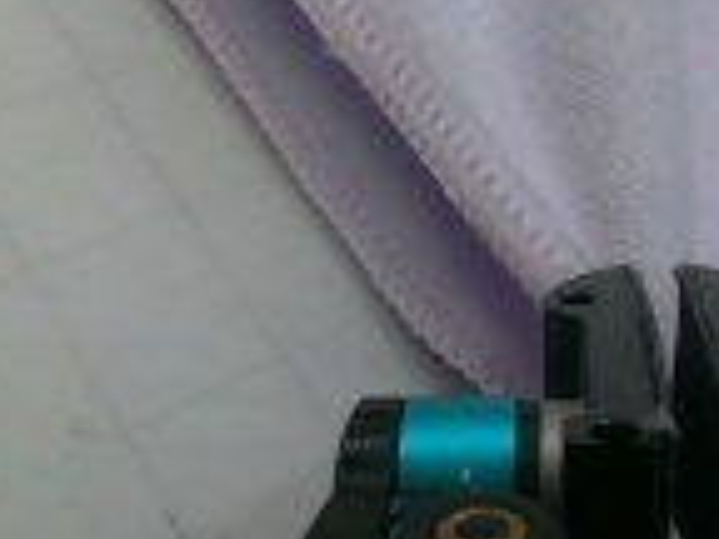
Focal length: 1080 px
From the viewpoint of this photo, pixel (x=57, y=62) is 15 cm away.
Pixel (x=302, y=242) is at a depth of 14 cm.
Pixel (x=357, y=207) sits 14 cm from the camera.
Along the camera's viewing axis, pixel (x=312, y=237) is 14 cm out.
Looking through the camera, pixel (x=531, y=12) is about 15 cm away.
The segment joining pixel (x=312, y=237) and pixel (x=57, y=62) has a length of 4 cm.
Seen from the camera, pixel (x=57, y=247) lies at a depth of 14 cm.
